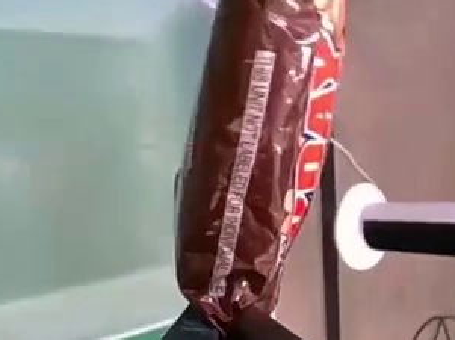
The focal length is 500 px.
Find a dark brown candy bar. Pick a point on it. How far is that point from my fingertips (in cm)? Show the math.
Where the fingertips would meet: pixel (230, 325), depth ≈ 10.9 cm
Dark brown candy bar: pixel (263, 123), depth ≈ 8.3 cm
Ahead = object depth − fingertip depth = 8.3 − 10.9 = -2.6 cm
Right of the fingertips ≈ 0.3 cm
Down from the fingertips ≈ -3.8 cm
Straight-line distance = √(ahead² + right² + down²) = √((-2.6)² + 0.3² + (-3.8)²) = 4.6 cm
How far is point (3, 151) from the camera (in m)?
0.201
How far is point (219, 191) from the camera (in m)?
0.085
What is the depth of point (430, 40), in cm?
182.9
